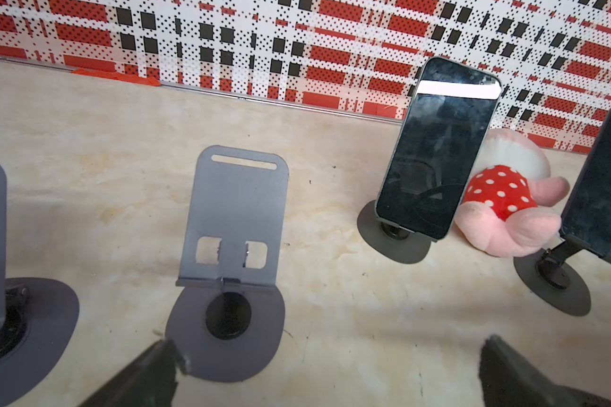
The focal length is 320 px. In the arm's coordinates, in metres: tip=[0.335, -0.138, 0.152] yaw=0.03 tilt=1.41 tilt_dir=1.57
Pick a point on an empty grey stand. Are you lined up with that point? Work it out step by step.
Empty grey stand: pixel (233, 235)
Going straight down, the gripper lands: below the picture
Error right in the picture: about -0.045 m
Error up in the picture: about 0.097 m
Picture right, in the arm's axes = (cos(yaw), sin(yaw)) = (cos(0.03), sin(0.03)) = (1.000, 0.030)
Picture up, in the arm's axes = (-sin(yaw), cos(yaw)) = (-0.030, 1.000)
Move = error right * picture right + error up * picture up = -0.045 * (1.000, 0.030) + 0.097 * (-0.030, 1.000) = (-0.048, 0.096) m
Goal = tip + move = (0.335, -0.138) + (-0.048, 0.096) = (0.287, -0.042) m
Distance to move = sqrt((-0.048)^2 + 0.096^2) = 0.107 m
Lined up (within 0.02 m)? 0.107 >= 0.02, so no
